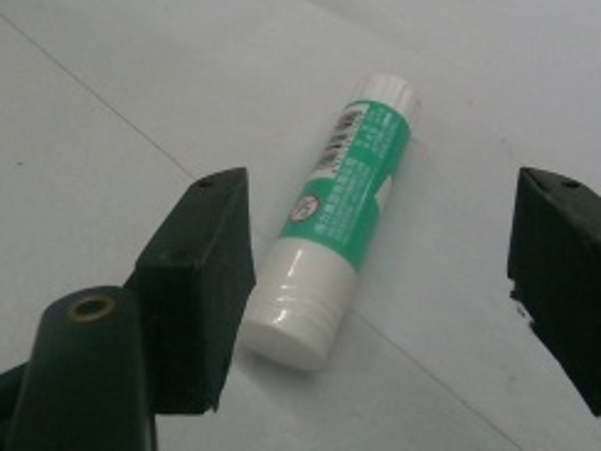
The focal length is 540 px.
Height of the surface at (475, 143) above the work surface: 0mm
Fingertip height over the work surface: 56mm
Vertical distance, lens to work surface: 150mm
